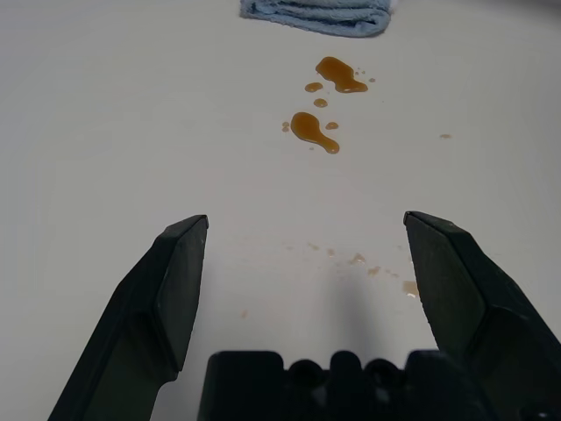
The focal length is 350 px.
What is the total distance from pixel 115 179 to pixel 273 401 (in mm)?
194

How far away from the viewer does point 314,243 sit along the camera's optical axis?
19.0cm

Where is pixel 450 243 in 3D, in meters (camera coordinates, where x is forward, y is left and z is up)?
(0.091, -0.044, -0.008)

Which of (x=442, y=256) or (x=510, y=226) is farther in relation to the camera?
(x=510, y=226)

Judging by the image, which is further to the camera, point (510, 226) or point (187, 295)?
point (510, 226)

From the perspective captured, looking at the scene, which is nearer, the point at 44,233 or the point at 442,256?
the point at 442,256

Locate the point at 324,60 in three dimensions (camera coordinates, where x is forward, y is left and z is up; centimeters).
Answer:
(30.6, -3.8, 13.3)

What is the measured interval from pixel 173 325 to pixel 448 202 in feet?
0.597

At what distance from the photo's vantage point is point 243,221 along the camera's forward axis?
19.7 centimetres

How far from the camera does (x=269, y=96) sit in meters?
0.271

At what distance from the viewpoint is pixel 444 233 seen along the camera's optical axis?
0.095m

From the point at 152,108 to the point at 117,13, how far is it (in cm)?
16.9

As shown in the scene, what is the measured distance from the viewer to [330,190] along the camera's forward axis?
21.4 cm

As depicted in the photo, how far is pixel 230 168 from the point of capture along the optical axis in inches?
8.74

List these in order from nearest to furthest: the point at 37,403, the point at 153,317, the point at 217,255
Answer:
the point at 153,317 → the point at 37,403 → the point at 217,255

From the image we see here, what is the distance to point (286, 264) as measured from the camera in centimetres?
18.1

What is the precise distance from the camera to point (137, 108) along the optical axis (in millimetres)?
256

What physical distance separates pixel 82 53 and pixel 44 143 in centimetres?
11.6

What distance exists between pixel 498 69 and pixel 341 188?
0.214 meters

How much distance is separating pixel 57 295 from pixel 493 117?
31.0 cm

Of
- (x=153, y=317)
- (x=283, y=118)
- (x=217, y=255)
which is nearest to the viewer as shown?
(x=153, y=317)

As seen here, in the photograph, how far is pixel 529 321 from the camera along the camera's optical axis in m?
0.068

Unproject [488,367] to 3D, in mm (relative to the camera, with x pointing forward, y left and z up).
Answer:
(77, -46, -35)
